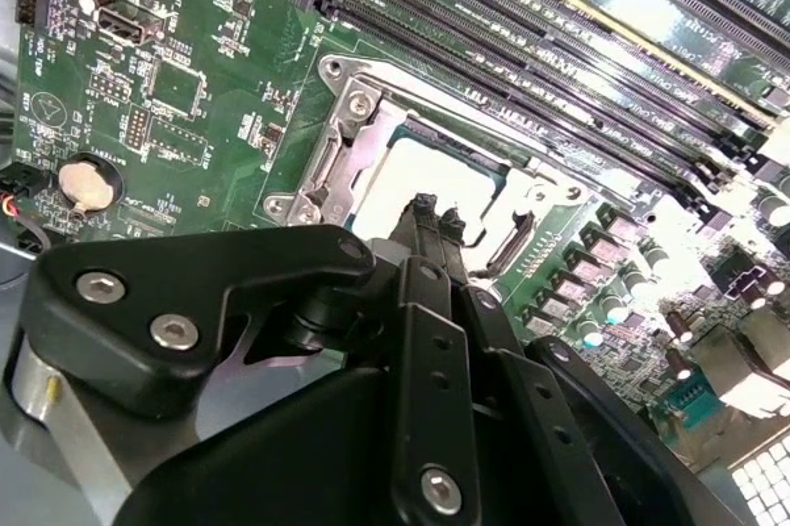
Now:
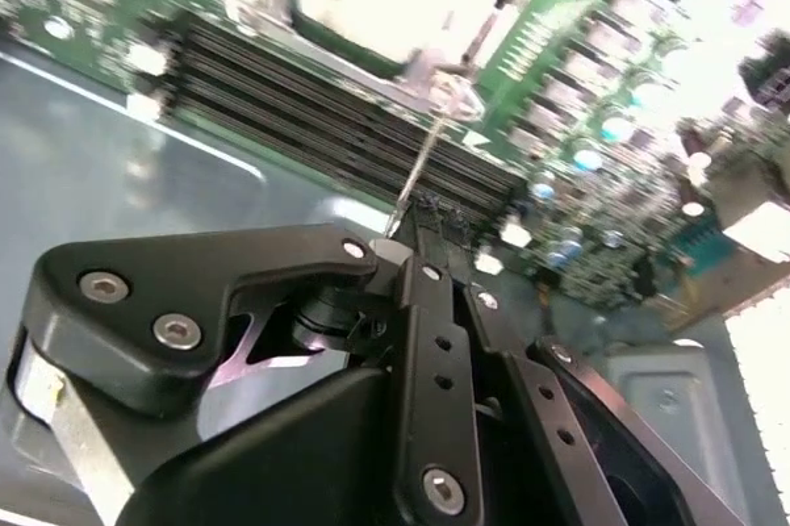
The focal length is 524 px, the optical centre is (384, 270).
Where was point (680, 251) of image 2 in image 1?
[673, 407]
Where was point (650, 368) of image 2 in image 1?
hidden
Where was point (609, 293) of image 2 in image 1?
hidden
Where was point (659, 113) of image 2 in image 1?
[646, 299]
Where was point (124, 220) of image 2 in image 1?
hidden
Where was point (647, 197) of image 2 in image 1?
[641, 364]
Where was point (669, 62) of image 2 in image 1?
[653, 264]
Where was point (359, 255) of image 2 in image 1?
on the gripper
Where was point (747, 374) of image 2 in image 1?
[763, 524]
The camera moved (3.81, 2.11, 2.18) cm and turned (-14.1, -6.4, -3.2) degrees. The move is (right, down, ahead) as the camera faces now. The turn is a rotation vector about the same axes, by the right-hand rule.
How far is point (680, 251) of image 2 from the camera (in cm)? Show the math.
Same point in image 1: (673, 407)
Lens distortion: small
Without the rotation = (673, 407) rotated by (14.1, 6.4, 3.2) degrees = (737, 298)
Shift in x = 737 - 680 = 57 px
Pixels from centre = 737 - 384 = 353 px
Depth = (focal length * move right - pixels from centre * move ahead) / shift = (524 * 3.81 - 353 * 2.18) / 57 = (1996.44 - 769.54) / 57 = 1226.9 / 57 = 21.5 cm
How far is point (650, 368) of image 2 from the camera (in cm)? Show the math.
Same point in image 1: hidden, so can't triangulate
Depth ≈ 19.0 cm
